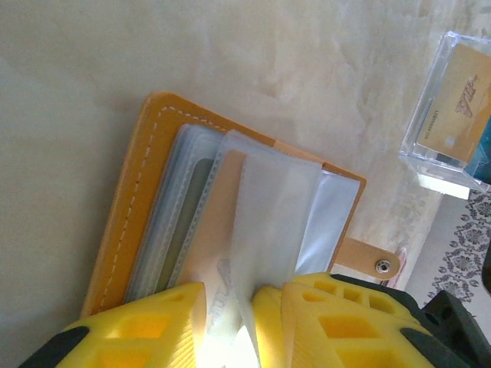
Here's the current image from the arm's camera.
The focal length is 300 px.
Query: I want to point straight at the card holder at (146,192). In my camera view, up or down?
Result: Up in the wrist-cam view.
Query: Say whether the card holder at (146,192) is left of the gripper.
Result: yep
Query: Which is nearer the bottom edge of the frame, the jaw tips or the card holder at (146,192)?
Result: The jaw tips are closer to the bottom edge than the card holder at (146,192).
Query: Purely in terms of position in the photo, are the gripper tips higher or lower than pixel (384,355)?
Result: In the photo, the gripper tips appear higher than pixel (384,355).
